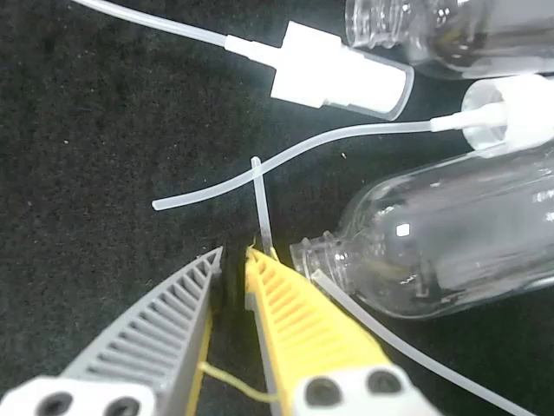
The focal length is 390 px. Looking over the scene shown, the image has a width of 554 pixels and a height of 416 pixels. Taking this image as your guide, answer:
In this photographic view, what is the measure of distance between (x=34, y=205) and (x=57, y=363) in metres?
0.055

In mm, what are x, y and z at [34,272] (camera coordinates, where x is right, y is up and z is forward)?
(-84, -22, 135)

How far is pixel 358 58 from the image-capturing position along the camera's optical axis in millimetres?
126

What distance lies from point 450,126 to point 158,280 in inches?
4.32

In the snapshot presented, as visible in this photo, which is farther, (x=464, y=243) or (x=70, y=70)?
(x=70, y=70)

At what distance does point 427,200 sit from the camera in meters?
0.114

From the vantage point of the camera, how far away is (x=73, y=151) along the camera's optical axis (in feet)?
0.449

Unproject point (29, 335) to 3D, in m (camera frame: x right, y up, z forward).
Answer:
(-0.085, -0.044, 0.134)

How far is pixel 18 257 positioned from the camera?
13.5cm

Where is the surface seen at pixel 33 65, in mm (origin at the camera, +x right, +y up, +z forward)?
(-87, 51, 138)

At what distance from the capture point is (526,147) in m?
0.118

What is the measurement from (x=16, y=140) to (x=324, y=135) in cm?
10.9

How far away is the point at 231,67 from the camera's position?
13.9 cm

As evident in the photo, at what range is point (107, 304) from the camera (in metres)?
0.134

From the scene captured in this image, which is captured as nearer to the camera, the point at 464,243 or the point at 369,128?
the point at 464,243

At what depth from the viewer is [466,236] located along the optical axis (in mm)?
110

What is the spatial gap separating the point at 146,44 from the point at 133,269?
79 millimetres

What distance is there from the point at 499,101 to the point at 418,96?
0.083 ft

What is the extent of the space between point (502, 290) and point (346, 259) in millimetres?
46

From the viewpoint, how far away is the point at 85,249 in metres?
0.135
